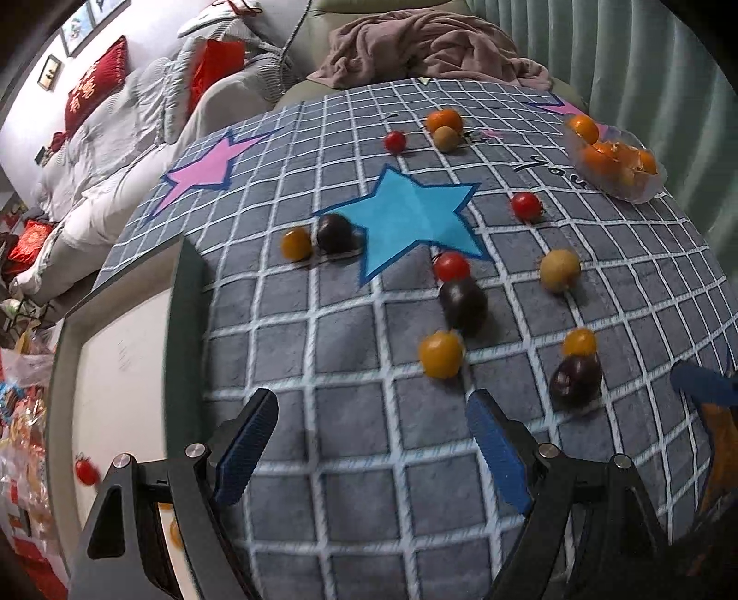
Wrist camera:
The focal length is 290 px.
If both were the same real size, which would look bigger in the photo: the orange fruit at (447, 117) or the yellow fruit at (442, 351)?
The yellow fruit.
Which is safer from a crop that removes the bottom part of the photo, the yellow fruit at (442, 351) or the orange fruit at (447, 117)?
The orange fruit.
